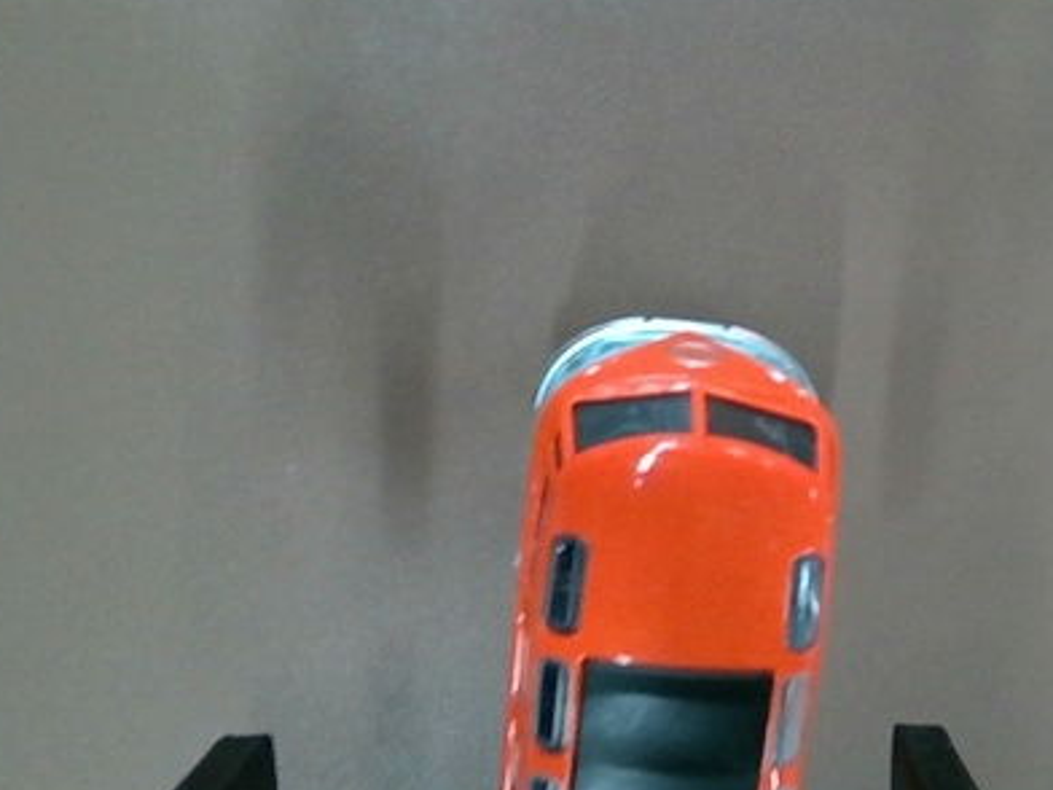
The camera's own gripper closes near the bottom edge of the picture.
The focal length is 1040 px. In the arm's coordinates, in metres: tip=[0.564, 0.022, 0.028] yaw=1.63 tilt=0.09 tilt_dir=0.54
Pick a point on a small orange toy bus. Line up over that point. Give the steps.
Small orange toy bus: at (675, 562)
Going straight down, the gripper lands at: (590, 751)
Gap right in the image ≈ 0.013 m
Gap up in the image ≈ 0.037 m
Image right, in the arm's axes = (cos(yaw), sin(yaw)) = (cos(1.63), sin(1.63)) = (-0.059, 0.998)
Image up, in the arm's axes = (-sin(yaw), cos(yaw)) = (-0.998, -0.059)
Move = gap right * image right + gap up * image up = 0.013 * (-0.059, 0.998) + 0.037 * (-0.998, -0.059) = (-0.038, 0.011) m
Goal = tip + move = (0.564, 0.022) + (-0.038, 0.011) = (0.526, 0.033) m
Distance to move = sqrt((-0.038)^2 + 0.011^2) = 0.040 m
Already lined up (within 0.02 m)? 0.040 >= 0.02, so no
